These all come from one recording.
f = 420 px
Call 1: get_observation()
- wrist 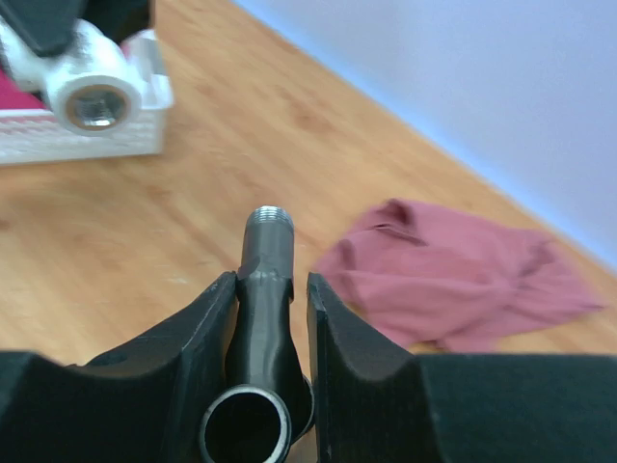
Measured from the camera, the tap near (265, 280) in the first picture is 130 millimetres away.
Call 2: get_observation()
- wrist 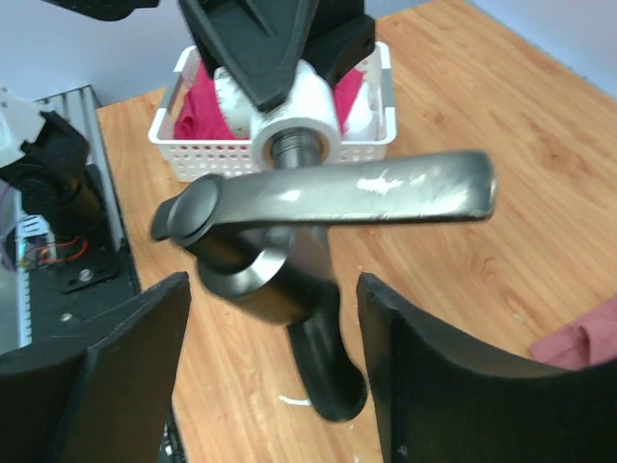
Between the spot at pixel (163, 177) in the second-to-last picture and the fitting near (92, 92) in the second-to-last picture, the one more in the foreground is the fitting near (92, 92) in the second-to-last picture.
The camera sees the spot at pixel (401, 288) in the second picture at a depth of 455 millimetres.
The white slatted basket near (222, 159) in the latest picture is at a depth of 510 millimetres.
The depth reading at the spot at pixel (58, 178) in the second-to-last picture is 472 millimetres.
